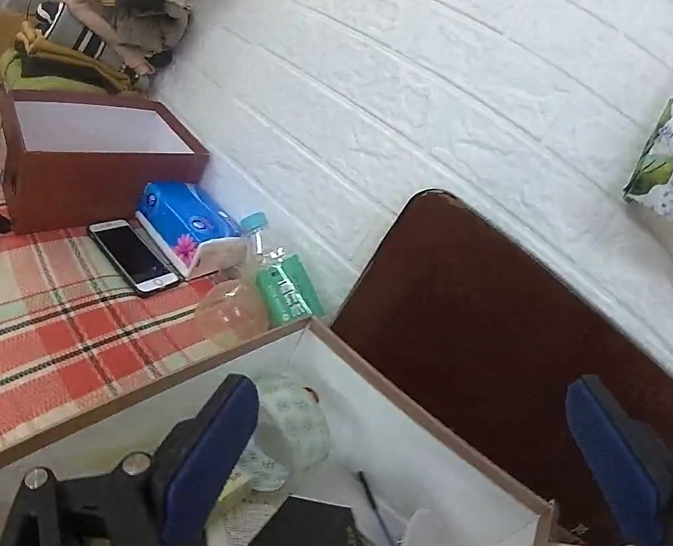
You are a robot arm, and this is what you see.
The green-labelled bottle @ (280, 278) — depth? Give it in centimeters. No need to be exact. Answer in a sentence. Looking through the camera, the green-labelled bottle @ (280, 278) is about 44 cm away.
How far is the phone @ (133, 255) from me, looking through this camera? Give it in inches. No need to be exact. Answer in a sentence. The camera sees the phone @ (133, 255) at a depth of 18 in.
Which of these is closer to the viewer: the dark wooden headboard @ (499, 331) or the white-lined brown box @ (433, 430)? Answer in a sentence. Measured from the camera, the closer of the dark wooden headboard @ (499, 331) and the white-lined brown box @ (433, 430) is the white-lined brown box.
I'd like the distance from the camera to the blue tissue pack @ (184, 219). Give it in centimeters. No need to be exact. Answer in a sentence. The camera is separated from the blue tissue pack @ (184, 219) by 48 cm.
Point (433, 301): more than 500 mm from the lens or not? nope
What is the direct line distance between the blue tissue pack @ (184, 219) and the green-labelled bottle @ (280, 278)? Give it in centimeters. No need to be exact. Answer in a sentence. The blue tissue pack @ (184, 219) and the green-labelled bottle @ (280, 278) are 15 cm apart.
